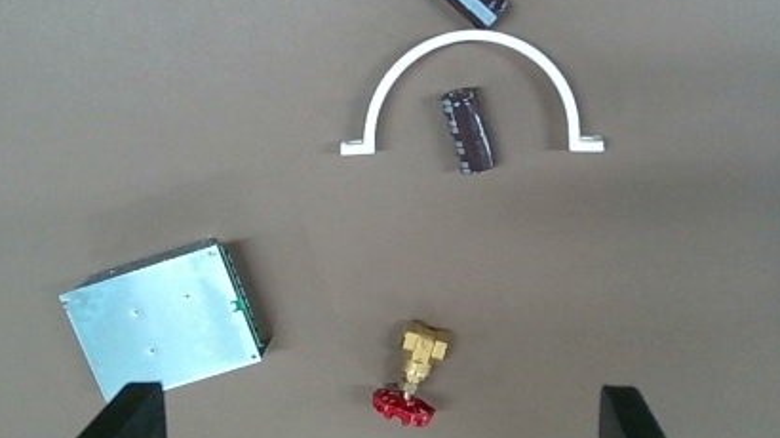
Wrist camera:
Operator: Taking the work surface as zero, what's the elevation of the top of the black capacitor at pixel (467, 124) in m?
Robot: 0.020 m
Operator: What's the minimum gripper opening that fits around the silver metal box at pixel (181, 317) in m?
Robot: 0.134 m
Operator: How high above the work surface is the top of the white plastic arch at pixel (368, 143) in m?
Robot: 0.026 m
